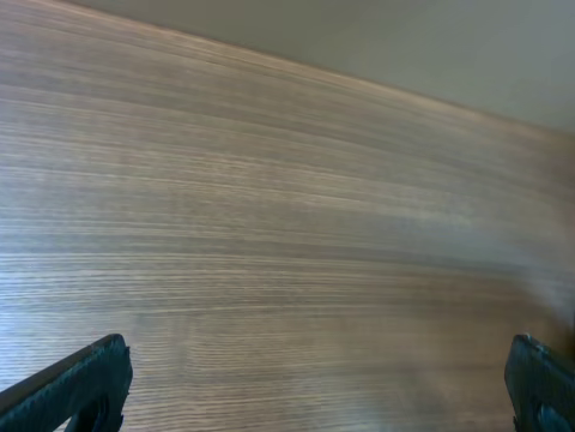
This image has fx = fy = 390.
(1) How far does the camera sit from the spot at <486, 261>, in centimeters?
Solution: 42.1 cm
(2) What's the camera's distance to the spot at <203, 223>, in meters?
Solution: 0.335 m
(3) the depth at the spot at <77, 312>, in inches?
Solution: 11.1 in
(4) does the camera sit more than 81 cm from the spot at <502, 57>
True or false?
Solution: false
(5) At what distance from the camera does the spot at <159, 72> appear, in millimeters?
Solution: 378 mm
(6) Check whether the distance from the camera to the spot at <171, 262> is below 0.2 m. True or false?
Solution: false
